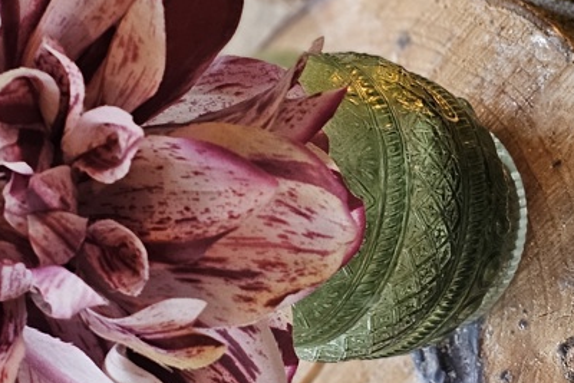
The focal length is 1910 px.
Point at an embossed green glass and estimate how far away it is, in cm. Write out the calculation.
Location: (411, 214)
Opposite edges: (405, 352), (416, 76)
Apparent size = √((416 - 405)² + (352 - 76)²) = 276 px
True size ≈ 4.9 cm
Distance = focal length · true size / apparent size = 1910 · 4.9 / 276 = 33.9 cm
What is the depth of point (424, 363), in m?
0.380
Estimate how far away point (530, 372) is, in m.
0.360
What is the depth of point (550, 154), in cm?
36.2
